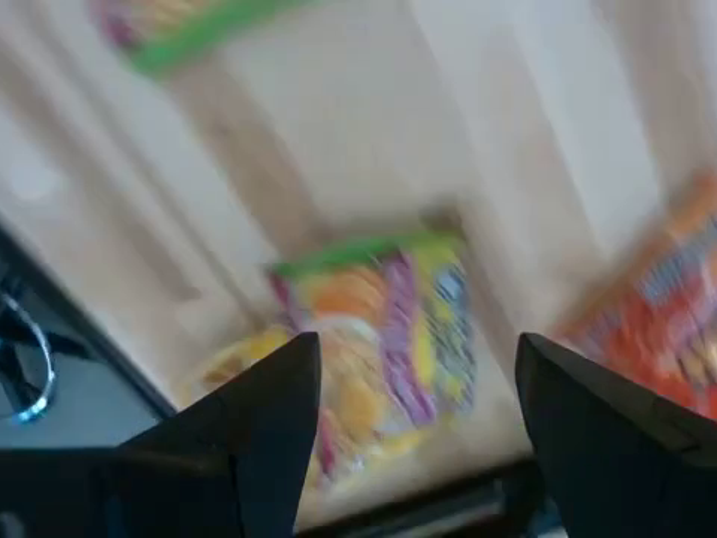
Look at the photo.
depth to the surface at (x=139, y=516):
1.6 inches
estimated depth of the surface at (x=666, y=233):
10.9 inches
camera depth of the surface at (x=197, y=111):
10.7 inches
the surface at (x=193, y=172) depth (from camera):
11.3 inches
